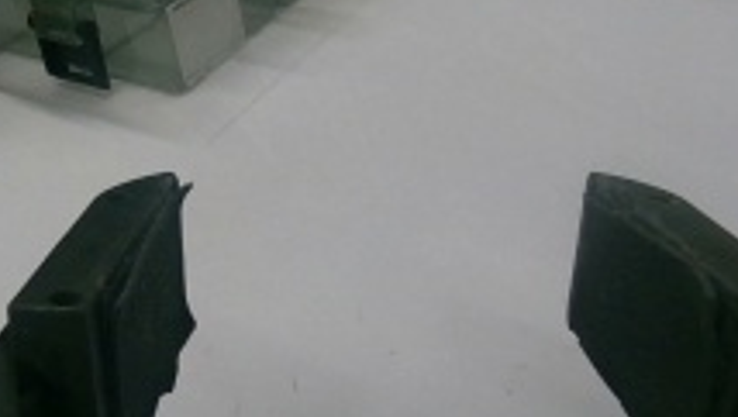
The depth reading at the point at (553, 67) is 24 cm.
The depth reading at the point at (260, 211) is 20 cm.
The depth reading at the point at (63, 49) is 24 cm.
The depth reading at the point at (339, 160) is 21 cm.
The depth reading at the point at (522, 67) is 24 cm.
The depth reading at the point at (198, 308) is 18 cm.
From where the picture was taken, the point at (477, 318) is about 17 cm away.
